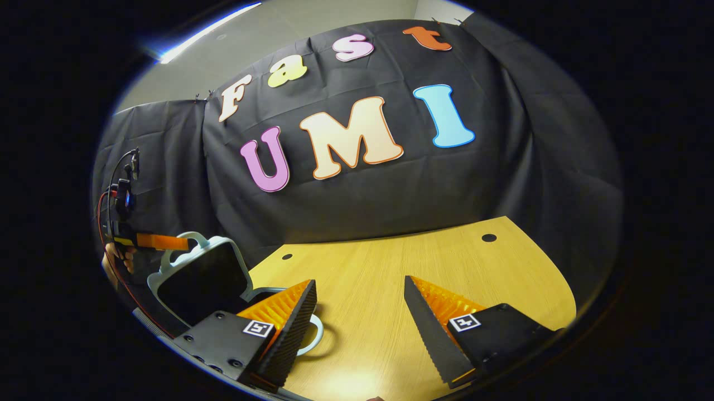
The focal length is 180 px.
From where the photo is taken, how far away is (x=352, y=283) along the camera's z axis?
1.667ft

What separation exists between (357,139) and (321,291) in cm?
62.4

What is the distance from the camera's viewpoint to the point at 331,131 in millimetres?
644

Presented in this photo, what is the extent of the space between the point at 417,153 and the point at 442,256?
16.84 inches

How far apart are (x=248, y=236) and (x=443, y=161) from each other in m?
1.092

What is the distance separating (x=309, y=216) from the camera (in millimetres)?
780

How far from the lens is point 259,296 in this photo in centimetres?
42.3

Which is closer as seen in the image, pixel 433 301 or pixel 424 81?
pixel 433 301

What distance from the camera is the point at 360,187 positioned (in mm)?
696

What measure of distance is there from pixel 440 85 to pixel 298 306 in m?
0.844

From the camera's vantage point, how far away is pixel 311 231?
0.810 metres

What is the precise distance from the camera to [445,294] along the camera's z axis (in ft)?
0.344

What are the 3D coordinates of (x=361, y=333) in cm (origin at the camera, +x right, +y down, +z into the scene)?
(1.1, 34.0, 31.2)

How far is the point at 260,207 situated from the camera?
81.2 centimetres

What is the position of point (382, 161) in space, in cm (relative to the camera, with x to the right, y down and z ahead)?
(9.5, -18.9, 64.8)

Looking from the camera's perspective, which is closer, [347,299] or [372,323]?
[372,323]

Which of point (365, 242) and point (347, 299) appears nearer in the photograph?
point (347, 299)

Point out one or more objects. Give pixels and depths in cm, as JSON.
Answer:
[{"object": "wooden table", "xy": [424, 262], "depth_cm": 52.6}]
